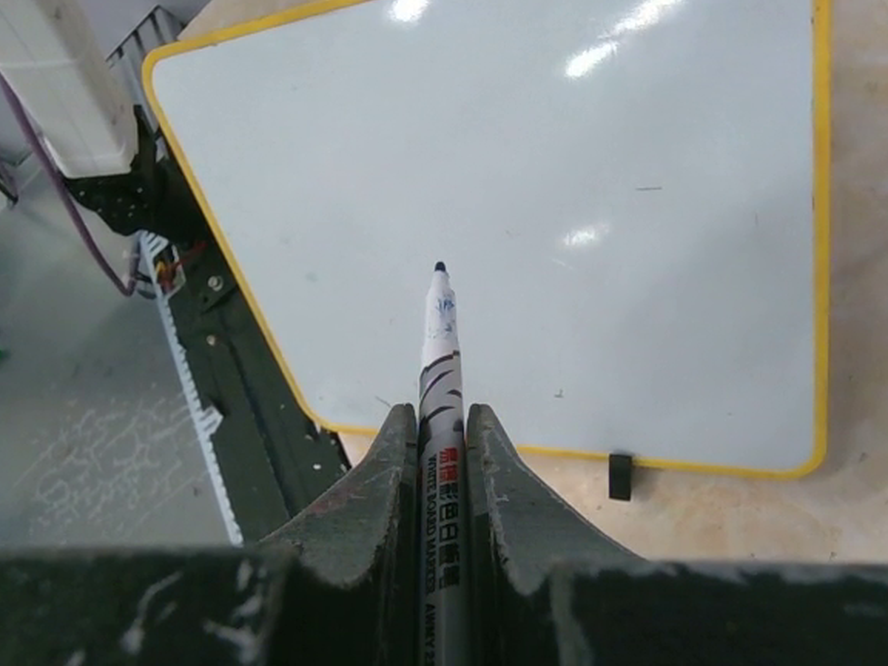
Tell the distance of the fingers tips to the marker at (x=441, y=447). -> 0.036m.
